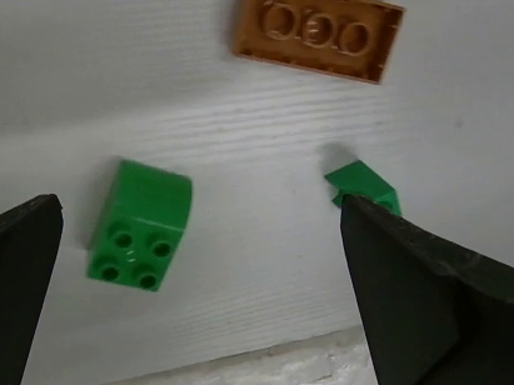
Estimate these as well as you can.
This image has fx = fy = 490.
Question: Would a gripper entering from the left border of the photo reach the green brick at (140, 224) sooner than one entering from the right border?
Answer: Yes.

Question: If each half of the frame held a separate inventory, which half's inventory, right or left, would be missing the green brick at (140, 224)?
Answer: Right.

